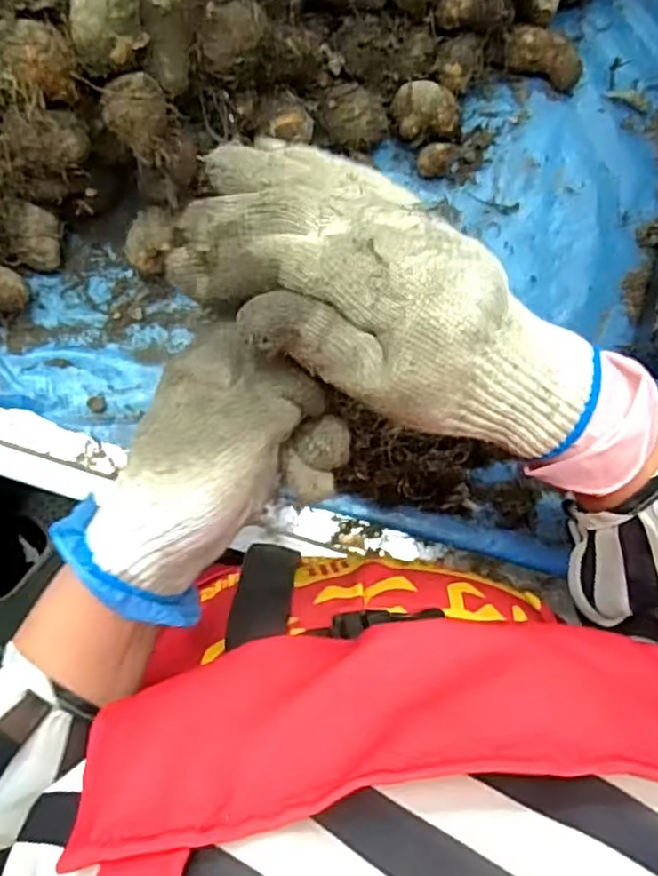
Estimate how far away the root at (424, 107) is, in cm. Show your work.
Edges: (389, 111), (459, 111)
Actual size ≈ 5.4 cm
Size in pixels = 459 - 389 = 70 px
Focal length ≈ 680 px
Depth = focal length · actual size / size in pixels = 680 · 5.4 / 70 = 52.5 cm
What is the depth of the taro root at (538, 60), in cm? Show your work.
Edges: (505, 40), (582, 72)
Actual size ≈ 6.5 cm
Size in pixels = √((582 - 505)² + (72 - 40)²) = 83 px
Depth = focal length · actual size / size in pixels = 680 · 6.5 / 83 = 53.3 cm
